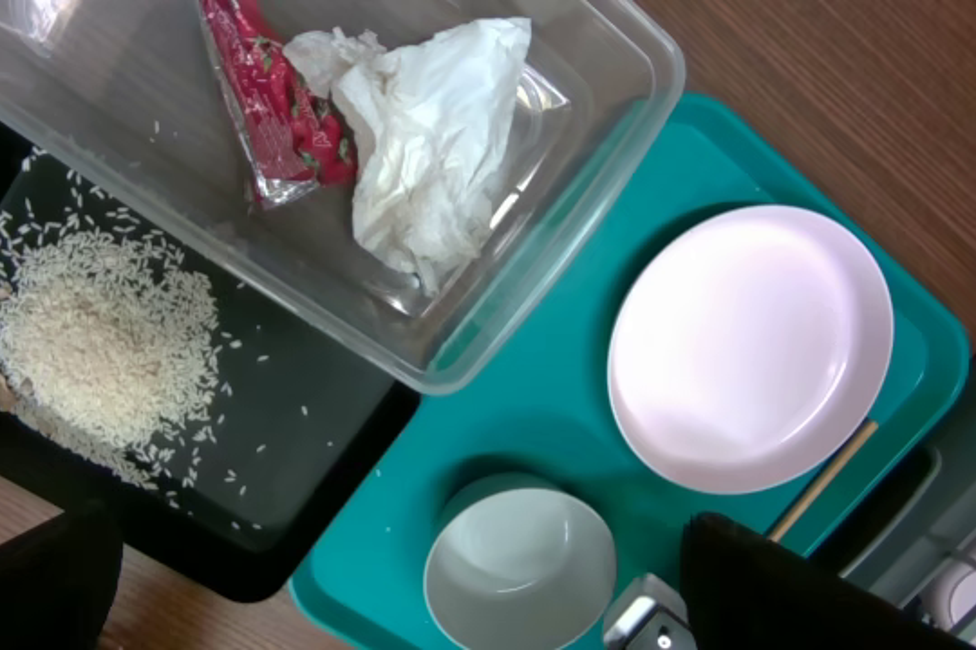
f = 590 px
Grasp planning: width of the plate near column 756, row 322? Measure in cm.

Looks like 18.8 cm.

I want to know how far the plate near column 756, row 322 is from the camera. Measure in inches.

Depth: 15.0 in.

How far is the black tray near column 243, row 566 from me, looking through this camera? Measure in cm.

Maybe 38.6 cm.

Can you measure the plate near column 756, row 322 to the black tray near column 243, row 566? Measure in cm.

My estimate is 37.3 cm.

